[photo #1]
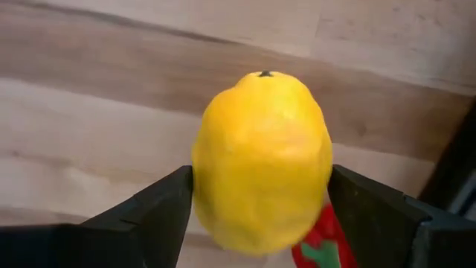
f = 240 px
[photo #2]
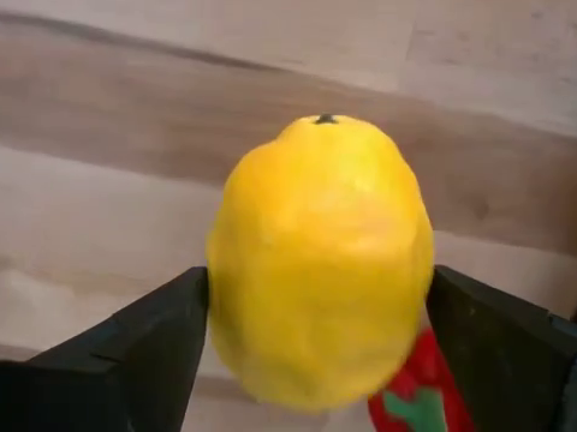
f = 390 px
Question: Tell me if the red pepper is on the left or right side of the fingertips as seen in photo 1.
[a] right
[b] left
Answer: a

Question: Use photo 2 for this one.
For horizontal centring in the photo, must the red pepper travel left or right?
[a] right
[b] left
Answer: b

